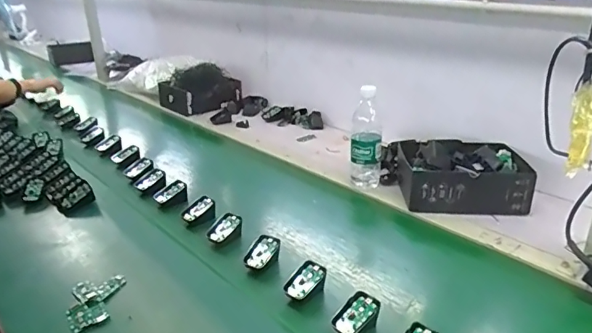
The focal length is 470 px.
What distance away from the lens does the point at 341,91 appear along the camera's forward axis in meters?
1.663

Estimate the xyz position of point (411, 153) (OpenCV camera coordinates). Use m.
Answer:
(0.248, -0.027, 1.025)

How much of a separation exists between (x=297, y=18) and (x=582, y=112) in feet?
4.220

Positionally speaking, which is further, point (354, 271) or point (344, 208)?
point (344, 208)

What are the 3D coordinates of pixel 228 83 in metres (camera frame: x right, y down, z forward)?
(-0.241, -0.298, 1.701)

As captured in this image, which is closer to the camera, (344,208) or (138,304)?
(138,304)

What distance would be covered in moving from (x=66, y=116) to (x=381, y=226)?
108.3 cm

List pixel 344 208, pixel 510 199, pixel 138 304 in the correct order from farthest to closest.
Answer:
pixel 344 208 > pixel 510 199 > pixel 138 304

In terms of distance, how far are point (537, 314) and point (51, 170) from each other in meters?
1.057

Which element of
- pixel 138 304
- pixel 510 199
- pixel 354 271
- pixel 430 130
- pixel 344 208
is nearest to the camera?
pixel 138 304

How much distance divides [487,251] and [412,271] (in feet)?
0.482

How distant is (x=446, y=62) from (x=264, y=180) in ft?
2.297

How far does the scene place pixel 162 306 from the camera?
27.99 inches

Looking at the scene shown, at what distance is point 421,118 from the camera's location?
1.590 meters

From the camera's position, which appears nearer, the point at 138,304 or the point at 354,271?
the point at 138,304

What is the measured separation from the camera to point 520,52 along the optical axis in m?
1.411

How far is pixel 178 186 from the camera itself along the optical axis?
3.352 feet

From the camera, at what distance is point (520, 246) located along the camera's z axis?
844 mm

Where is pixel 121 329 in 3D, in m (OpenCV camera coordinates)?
(-0.257, 0.240, 0.693)

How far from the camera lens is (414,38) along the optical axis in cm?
152.0

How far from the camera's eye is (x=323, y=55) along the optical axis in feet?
5.289

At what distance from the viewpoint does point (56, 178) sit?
108.3cm

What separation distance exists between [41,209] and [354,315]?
2.391ft
